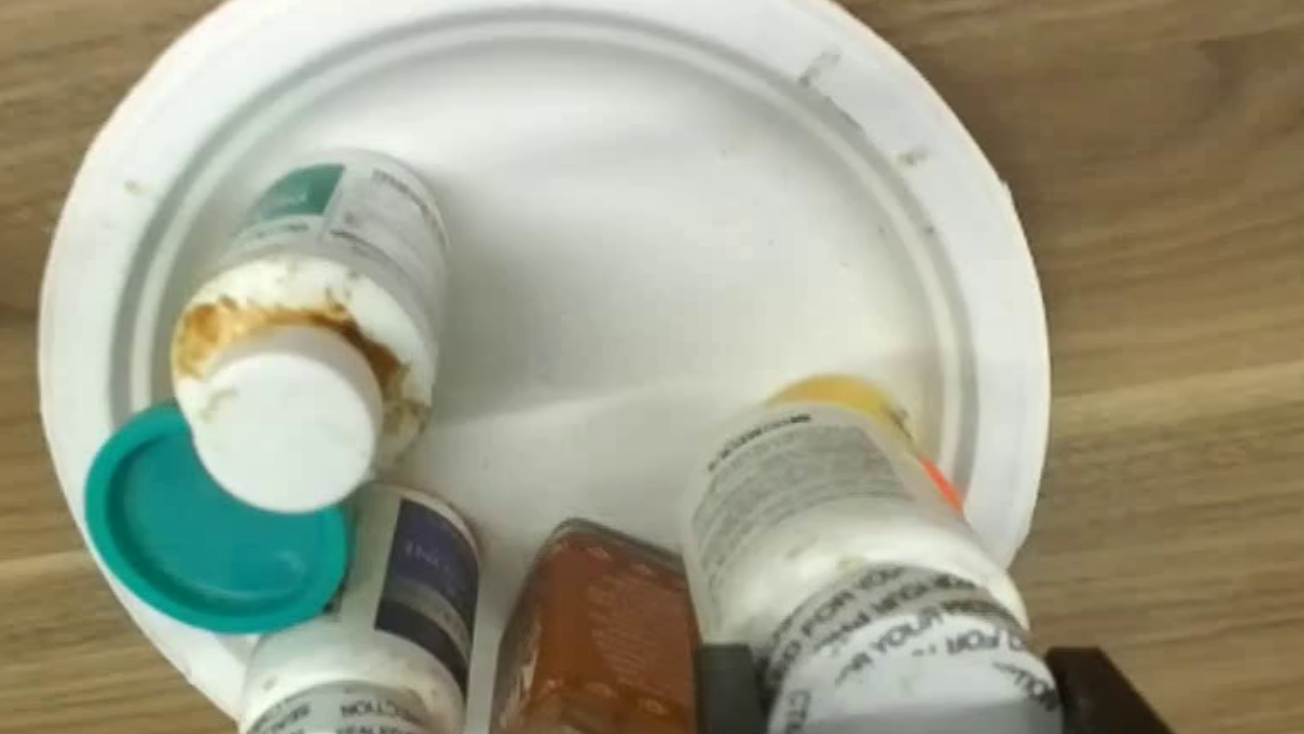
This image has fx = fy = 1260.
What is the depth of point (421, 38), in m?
0.235
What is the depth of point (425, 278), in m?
0.224
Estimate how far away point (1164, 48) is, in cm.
25.8
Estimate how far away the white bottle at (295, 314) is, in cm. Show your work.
Physical size: about 3.9 cm
Edges: (217, 262), (428, 404)
Size in pixels = sqrt((428 - 217)^2 + (404 - 262)^2) = 254 px
Depth = focal length * physical size / size in pixels = 1260 * 3.9 / 254 = 19.3 cm
